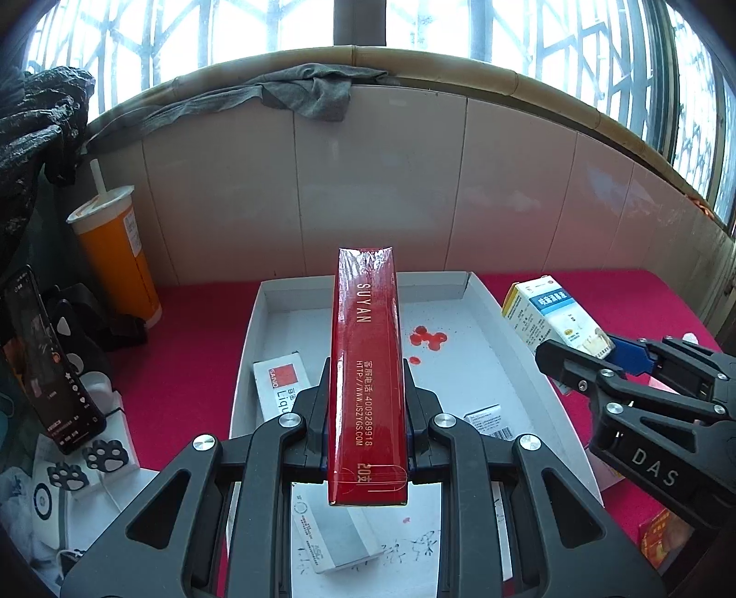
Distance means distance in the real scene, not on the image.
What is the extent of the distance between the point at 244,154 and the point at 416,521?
1.247 feet

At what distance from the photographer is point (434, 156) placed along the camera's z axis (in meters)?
0.297

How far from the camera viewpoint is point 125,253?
8.67 inches

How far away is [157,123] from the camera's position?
8.22 inches

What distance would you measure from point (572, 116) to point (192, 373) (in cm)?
63.7

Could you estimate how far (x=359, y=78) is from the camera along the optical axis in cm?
24.2

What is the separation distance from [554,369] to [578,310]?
43mm

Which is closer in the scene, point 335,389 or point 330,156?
point 335,389

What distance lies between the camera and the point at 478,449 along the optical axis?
2.57 inches

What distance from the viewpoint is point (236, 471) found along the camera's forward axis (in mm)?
64

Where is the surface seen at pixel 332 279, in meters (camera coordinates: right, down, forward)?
(-0.035, -0.024, 0.312)

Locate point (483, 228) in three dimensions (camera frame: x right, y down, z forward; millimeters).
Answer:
(168, -102, 365)

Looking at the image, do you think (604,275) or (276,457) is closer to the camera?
(276,457)

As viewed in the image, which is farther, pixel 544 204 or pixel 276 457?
pixel 544 204

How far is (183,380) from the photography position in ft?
0.779

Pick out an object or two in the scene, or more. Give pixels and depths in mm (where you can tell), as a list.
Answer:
- glossy red cellophane-wrapped box (367,368): 79 mm
- shallow white cardboard tray (502,326)

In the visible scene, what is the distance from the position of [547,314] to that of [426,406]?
0.305 ft

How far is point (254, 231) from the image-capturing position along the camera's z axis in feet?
1.076
